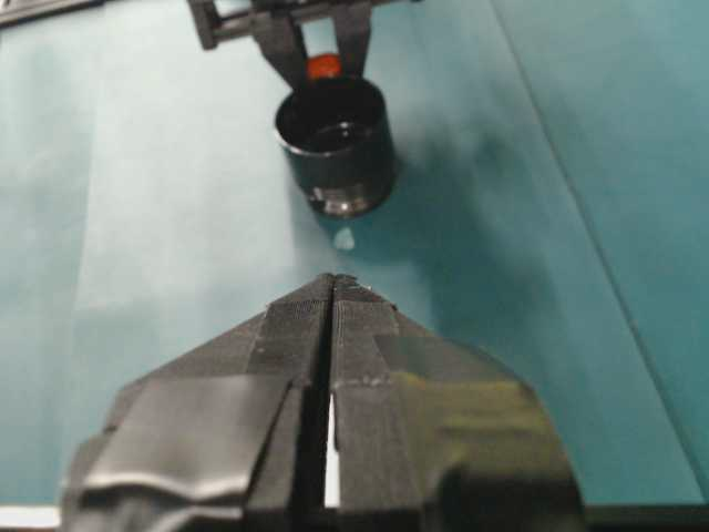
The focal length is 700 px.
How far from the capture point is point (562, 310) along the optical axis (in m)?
0.40

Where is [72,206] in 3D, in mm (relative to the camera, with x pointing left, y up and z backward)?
(224, 70, -522)

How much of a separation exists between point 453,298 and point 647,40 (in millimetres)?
277

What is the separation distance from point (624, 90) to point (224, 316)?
32.7 centimetres

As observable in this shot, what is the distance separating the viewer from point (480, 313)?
0.41 meters

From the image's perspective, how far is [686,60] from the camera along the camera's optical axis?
0.51 m

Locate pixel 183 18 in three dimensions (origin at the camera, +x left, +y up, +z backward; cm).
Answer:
(17.4, 26.3, -64.5)

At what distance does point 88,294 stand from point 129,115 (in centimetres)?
18.2

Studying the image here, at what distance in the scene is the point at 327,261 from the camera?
1.484 ft

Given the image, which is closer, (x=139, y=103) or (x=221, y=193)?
(x=221, y=193)

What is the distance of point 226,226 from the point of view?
0.48 metres

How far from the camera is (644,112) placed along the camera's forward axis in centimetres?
48.4

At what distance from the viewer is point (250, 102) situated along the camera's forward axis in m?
0.56

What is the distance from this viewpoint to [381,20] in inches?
23.33

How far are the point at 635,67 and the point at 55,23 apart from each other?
54.3 cm

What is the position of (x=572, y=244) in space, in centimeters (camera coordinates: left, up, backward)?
(-12.6, 3.4, -43.0)

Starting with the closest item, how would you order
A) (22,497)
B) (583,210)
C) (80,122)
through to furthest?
(22,497) < (583,210) < (80,122)

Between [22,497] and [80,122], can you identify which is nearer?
[22,497]

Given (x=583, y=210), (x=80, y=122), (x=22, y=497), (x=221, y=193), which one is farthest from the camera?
(x=80, y=122)

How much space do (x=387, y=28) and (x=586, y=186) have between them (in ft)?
0.79

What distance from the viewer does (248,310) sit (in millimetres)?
440

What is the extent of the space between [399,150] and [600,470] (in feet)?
0.87

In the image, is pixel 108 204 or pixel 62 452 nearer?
pixel 62 452
